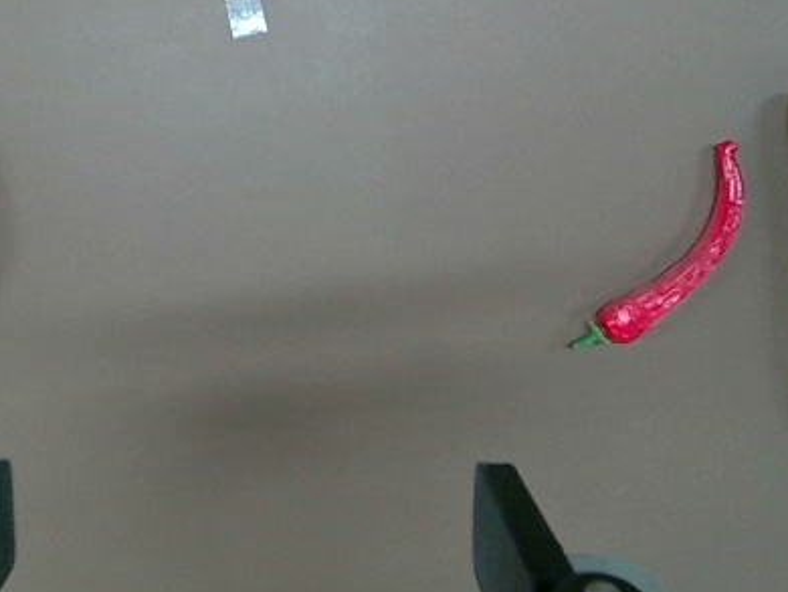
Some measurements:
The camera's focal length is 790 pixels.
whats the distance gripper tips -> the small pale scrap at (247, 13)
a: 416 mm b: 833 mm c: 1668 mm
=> a
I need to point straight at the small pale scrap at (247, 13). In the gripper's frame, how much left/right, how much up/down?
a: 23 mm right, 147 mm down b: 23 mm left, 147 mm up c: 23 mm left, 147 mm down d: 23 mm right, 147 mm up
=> b
